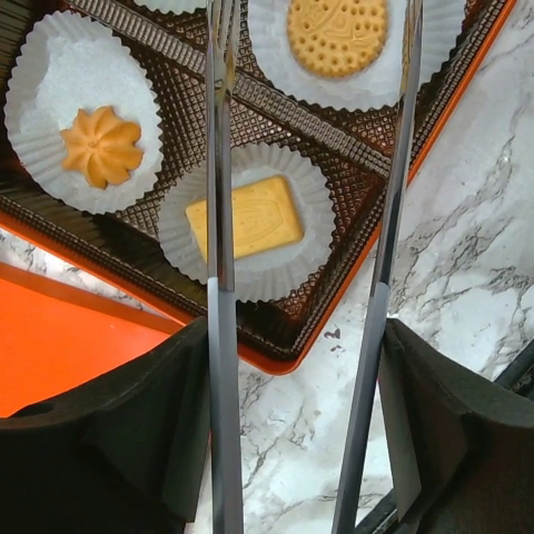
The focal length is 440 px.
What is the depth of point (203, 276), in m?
0.231
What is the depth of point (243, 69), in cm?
21.4
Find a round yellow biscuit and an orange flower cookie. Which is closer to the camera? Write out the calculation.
Round yellow biscuit: pixel (335, 36), depth ≈ 20.4 cm
Orange flower cookie: pixel (100, 139), depth ≈ 22.6 cm
Compare the depths: 20.4 < 22.6
Answer: round yellow biscuit
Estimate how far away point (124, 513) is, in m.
0.074
